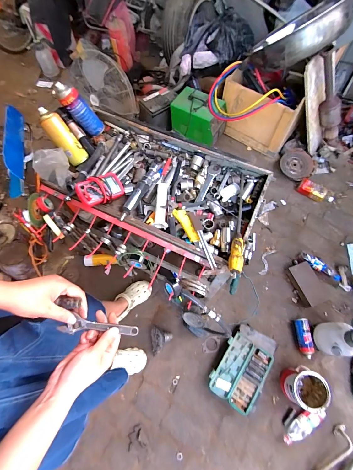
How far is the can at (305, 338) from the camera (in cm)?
118.1
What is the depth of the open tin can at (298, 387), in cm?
106.1
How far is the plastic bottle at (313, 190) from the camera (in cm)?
150.4
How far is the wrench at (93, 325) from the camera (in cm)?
43.3
